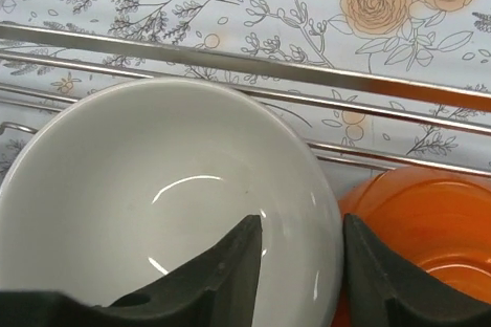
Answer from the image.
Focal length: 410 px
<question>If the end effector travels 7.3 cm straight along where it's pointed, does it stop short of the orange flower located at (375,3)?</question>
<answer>Yep</answer>
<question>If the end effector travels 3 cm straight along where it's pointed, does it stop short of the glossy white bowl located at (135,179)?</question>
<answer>Nope</answer>
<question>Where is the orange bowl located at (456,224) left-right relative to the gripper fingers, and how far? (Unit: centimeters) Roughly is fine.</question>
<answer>From here, 5 cm right.</answer>
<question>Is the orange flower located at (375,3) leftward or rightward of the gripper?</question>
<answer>My answer: right.</answer>
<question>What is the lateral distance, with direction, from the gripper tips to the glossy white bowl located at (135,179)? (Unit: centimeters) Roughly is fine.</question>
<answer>About 6 cm left.</answer>
